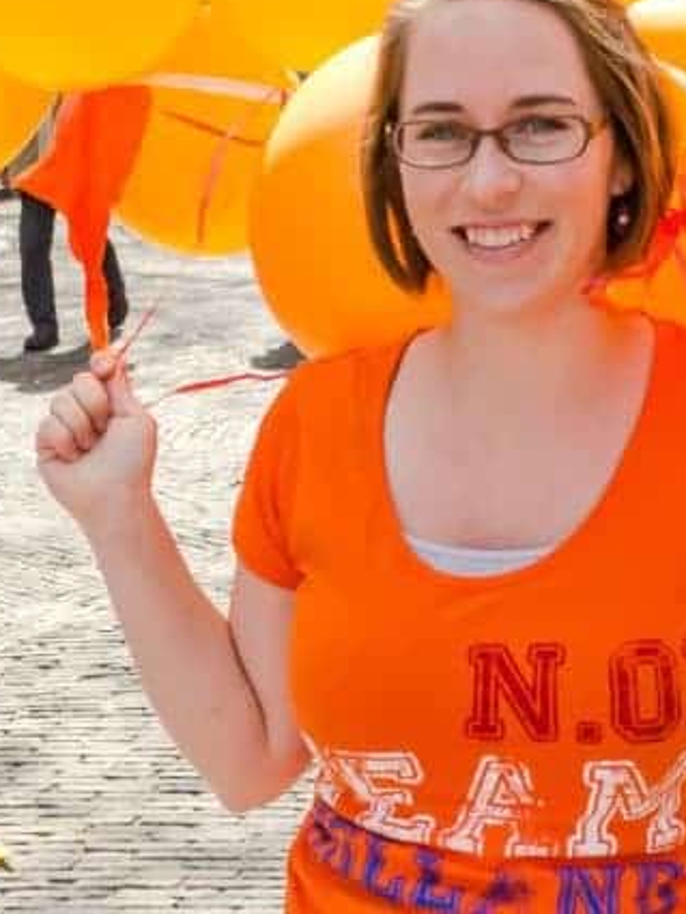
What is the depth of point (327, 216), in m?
2.080
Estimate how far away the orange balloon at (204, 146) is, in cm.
242.0
